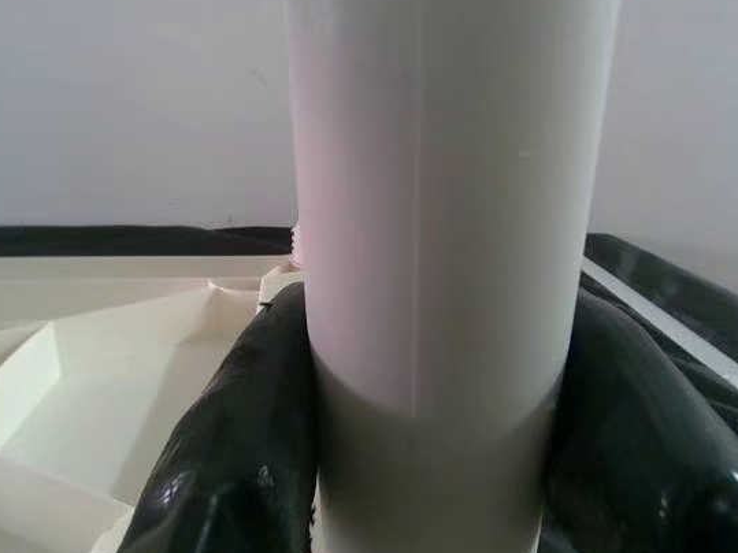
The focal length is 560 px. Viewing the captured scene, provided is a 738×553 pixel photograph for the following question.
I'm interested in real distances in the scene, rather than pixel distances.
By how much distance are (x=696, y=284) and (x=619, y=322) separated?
1.349ft

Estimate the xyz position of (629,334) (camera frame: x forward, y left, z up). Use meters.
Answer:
(0.068, -0.032, -0.007)

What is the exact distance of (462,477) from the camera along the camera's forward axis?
69mm

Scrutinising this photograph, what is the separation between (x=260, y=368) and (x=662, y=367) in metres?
0.046

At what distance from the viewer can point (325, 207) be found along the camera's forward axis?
0.064m

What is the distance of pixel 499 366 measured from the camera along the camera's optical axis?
0.205ft

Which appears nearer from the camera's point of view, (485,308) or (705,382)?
(485,308)

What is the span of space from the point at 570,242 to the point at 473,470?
0.030m

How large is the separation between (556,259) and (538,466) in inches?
1.13

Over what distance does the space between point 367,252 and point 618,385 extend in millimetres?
32

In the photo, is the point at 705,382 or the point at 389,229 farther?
the point at 705,382

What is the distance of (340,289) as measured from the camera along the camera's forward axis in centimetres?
6.4

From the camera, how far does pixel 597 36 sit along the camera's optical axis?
57 millimetres

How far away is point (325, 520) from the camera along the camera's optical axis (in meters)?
0.084

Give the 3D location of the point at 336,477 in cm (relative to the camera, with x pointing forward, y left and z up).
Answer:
(7.7, 0.4, -2.8)

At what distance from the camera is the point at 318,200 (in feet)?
0.211

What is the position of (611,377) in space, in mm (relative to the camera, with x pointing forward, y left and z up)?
(63, -28, -12)

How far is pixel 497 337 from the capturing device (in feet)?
0.201

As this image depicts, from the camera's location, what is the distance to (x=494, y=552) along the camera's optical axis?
75mm
